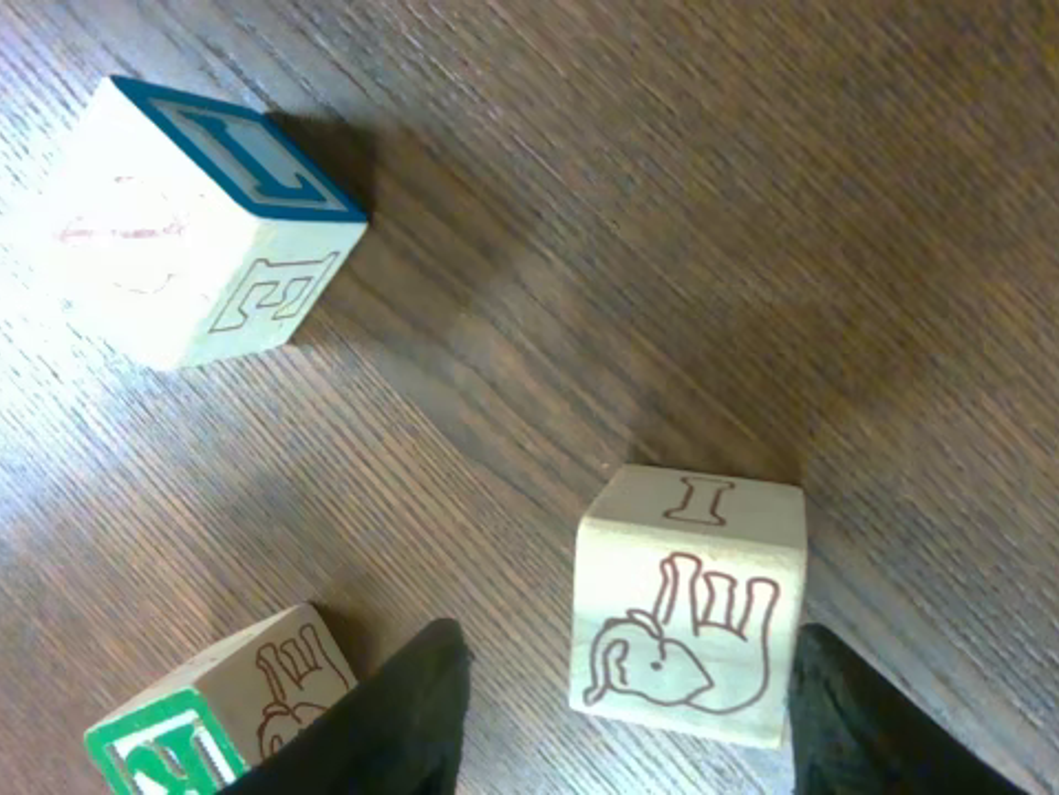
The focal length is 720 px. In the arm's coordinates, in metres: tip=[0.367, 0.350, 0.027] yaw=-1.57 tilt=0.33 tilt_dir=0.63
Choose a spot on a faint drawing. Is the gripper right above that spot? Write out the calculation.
Faint drawing: pixel (658, 665)
Where the gripper would land: (627, 649)
Offset right in the image ~ 0.005 m
Offset up in the image ~ -0.002 m
Image right, in the arm's axes = (cos(yaw), sin(yaw)) = (cos(-1.57), sin(-1.57)) = (0.001, -1.000)
Image up, in the arm's axes = (-sin(yaw), cos(yaw)) = (1.000, 0.001)
Move = offset right * image right + offset up * image up = 0.005 * (0.001, -1.000) + (-0.002) * (1.000, 0.001) = (-0.002, -0.005) m
Target = tip + move = (0.367, 0.350) + (-0.002, -0.005) = (0.365, 0.345) m
Length of the move = sqrt((-0.002)**2 + (-0.005)**2) = 0.005 m
Lined up (within 0.02 m)? 0.005 < 0.02, so yes
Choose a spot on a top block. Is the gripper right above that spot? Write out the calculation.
Top block: pixel (201, 230)
Where the gripper would land: (627, 649)
Offset right in the image ~ -0.061 m
Offset up in the image ~ 0.056 m
Image right, in the arm's axes = (cos(yaw), sin(yaw)) = (cos(-1.57), sin(-1.57)) = (0.001, -1.000)
Image up, in the arm's axes = (-sin(yaw), cos(yaw)) = (1.000, 0.001)
Move = offset right * image right + offset up * image up = -0.061 * (0.001, -1.000) + 0.056 * (1.000, 0.001) = (0.056, 0.061) m
Target = tip + move = (0.367, 0.350) + (0.056, 0.061) = (0.423, 0.411) m
Length of the move = sqrt(0.056**2 + 0.061**2) = 0.083 m
Lined up (within 0.02 m)? 0.083 >= 0.02, so no
